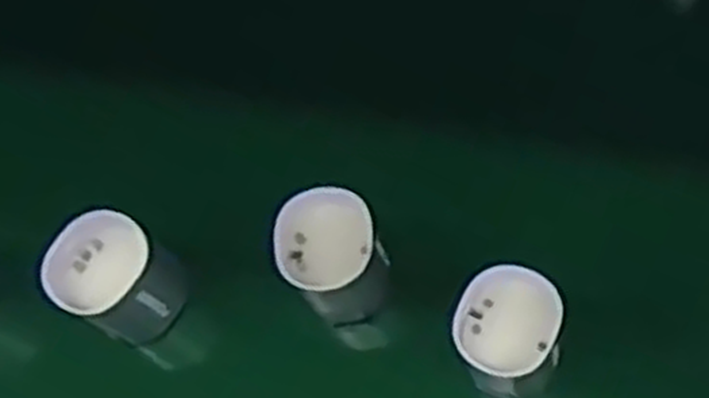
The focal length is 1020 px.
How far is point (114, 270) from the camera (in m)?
0.291
